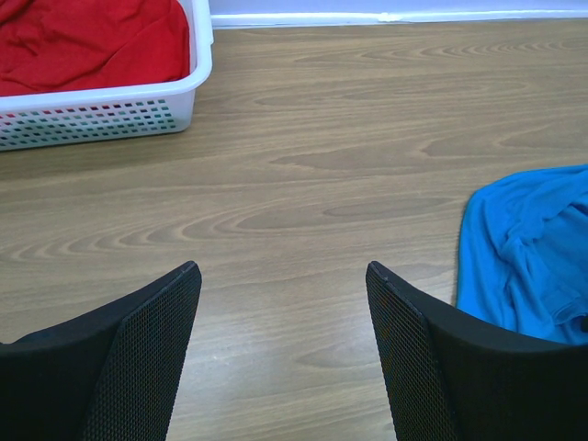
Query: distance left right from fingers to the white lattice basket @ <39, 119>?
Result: 23.9 centimeters left
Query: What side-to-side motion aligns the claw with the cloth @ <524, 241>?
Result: 26.2 centimeters right
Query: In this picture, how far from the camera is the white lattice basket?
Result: 34.1 centimeters
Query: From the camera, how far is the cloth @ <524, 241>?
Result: 40.0 centimeters
